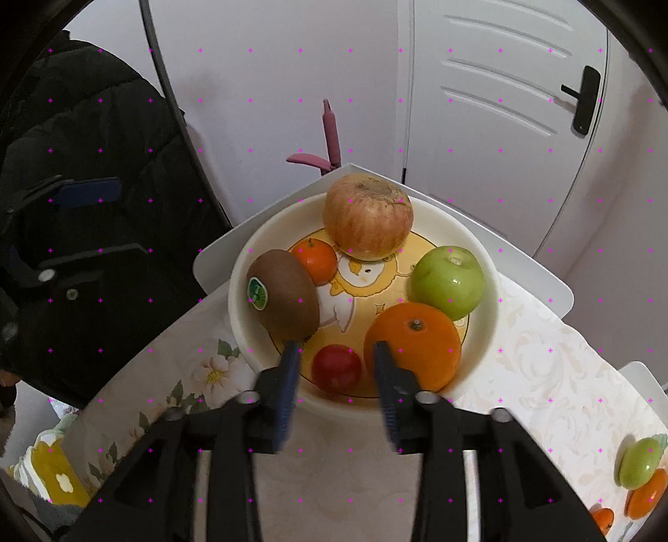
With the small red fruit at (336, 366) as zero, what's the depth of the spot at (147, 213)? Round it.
19 cm

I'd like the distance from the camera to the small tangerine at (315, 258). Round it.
18 cm

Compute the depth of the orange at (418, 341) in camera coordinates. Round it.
12 cm

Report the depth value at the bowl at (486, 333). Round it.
15 cm

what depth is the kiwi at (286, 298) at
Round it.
15 cm

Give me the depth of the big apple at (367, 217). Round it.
17 cm

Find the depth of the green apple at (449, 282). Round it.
15 cm

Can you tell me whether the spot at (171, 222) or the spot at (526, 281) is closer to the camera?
the spot at (526, 281)

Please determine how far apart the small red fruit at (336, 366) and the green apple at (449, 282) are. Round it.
8 cm

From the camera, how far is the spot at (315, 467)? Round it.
13 cm

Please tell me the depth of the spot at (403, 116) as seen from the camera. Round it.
93 cm

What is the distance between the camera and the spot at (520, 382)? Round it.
14 cm

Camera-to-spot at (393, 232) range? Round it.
17 cm

